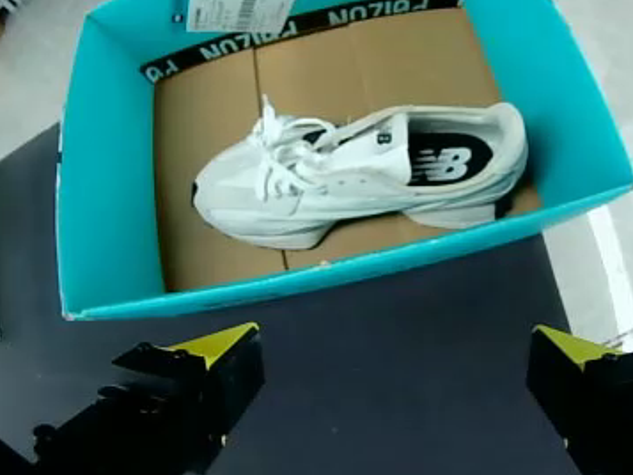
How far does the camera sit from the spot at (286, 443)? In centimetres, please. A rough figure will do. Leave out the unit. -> 34
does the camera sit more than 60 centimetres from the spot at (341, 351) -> No
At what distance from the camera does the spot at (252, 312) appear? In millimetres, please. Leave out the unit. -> 363
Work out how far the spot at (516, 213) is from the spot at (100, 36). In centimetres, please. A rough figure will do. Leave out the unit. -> 46
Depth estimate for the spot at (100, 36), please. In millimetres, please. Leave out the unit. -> 302
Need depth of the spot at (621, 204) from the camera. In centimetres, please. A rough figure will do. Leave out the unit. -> 96
